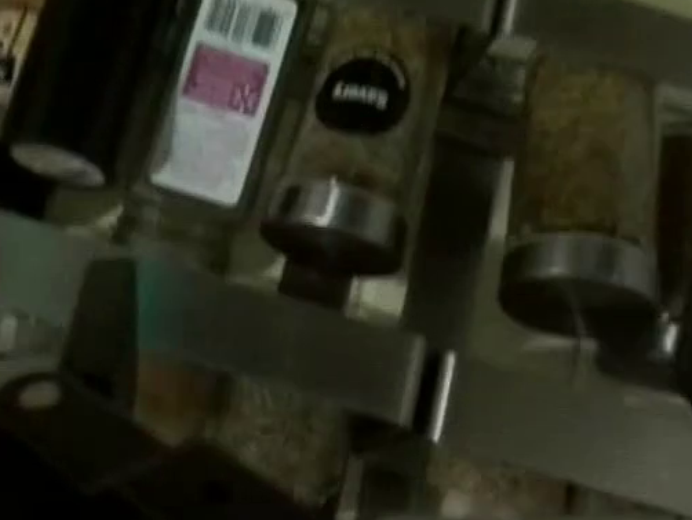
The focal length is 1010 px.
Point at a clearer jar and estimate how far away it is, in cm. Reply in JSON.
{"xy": [337, 220], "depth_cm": 29.3}
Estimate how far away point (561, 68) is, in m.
0.317
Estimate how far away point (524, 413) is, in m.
0.269
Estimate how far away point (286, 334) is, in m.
0.267
